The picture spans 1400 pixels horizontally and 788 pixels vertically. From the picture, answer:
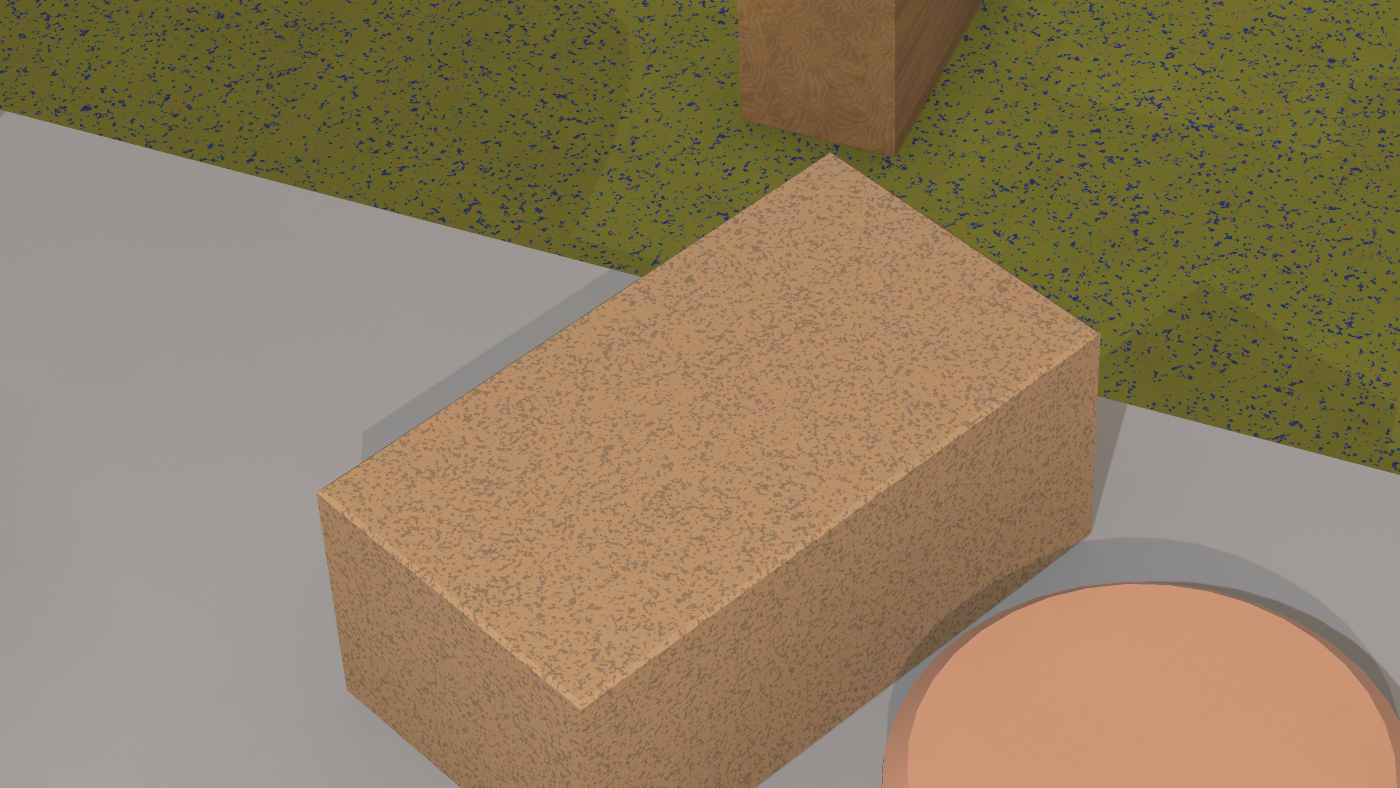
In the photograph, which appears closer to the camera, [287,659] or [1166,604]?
[1166,604]

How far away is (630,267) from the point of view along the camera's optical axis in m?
2.003

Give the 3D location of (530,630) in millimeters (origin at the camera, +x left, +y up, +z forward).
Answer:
(27, -38, 621)

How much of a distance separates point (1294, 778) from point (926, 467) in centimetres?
8.0

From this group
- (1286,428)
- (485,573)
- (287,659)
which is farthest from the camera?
(1286,428)

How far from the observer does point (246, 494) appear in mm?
715

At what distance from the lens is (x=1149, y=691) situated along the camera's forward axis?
629mm

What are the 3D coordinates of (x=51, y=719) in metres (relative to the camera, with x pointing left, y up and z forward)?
(0.113, -0.056, 0.679)

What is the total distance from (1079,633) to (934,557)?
36mm

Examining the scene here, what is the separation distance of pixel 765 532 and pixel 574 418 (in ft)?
0.136

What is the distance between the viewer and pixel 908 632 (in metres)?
0.671

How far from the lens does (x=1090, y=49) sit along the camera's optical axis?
2109mm

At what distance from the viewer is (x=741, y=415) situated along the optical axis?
65.2 cm

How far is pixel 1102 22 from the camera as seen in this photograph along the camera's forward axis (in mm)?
2125

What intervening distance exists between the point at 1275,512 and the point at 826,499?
0.105 meters

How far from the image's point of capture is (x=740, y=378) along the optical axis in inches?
25.92

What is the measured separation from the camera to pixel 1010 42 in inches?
83.31

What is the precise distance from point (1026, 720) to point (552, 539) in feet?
0.268

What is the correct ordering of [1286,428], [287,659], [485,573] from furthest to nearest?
[1286,428], [287,659], [485,573]

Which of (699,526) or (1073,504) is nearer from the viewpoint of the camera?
(699,526)

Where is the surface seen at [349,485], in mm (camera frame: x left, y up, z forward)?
(58, -15, 644)
